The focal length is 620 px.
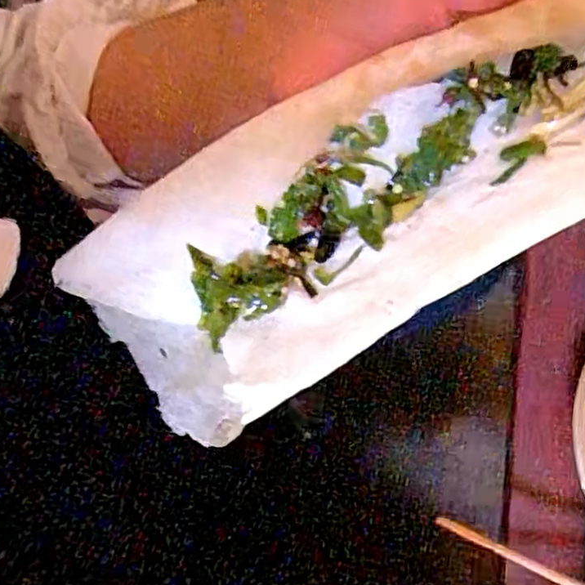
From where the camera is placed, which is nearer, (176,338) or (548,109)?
(548,109)

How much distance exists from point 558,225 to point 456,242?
0.039 m

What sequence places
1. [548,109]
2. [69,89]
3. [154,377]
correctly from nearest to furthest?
[548,109] < [154,377] < [69,89]

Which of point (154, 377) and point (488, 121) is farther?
point (154, 377)

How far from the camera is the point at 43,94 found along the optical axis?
1.072 feet

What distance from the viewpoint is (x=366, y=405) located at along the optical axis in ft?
1.285

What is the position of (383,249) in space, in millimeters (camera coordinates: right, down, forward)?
(38, -18, 251)

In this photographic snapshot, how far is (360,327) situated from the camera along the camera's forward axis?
9.45 inches

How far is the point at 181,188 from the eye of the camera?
10.39 inches

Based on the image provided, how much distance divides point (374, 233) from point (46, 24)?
0.199m

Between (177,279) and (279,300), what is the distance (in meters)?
0.046

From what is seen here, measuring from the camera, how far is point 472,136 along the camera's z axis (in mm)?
260

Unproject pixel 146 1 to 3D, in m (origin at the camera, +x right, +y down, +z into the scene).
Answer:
(-0.078, -0.162, 0.364)

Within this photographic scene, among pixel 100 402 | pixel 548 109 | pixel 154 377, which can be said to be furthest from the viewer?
pixel 100 402

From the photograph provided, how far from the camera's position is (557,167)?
232mm

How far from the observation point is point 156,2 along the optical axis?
364 mm

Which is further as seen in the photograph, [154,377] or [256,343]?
[154,377]

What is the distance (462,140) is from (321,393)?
196 millimetres

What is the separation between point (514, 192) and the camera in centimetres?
23.4

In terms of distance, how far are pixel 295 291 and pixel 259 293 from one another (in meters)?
0.015

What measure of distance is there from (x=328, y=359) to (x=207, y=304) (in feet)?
0.190

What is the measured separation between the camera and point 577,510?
0.361m

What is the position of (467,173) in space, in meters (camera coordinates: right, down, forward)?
(0.074, -0.050, 0.253)
